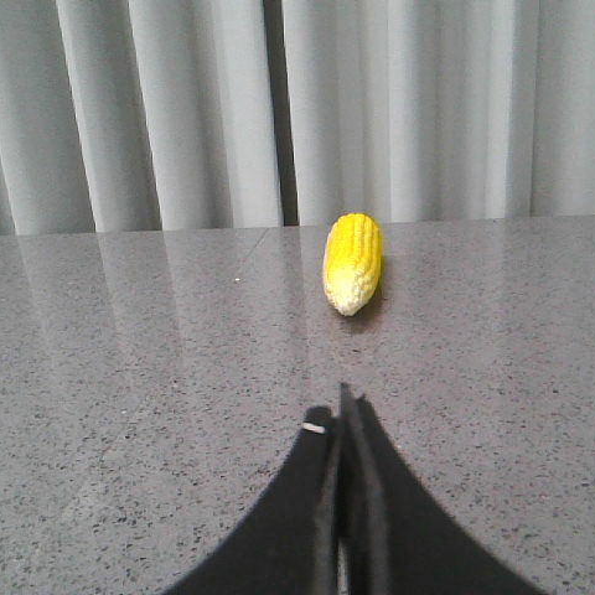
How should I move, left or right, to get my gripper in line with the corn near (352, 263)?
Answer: right
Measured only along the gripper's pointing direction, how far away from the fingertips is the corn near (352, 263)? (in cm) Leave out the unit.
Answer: 33.8
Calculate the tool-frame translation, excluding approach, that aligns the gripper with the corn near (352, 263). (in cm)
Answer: right by 1.1 and down by 7.6
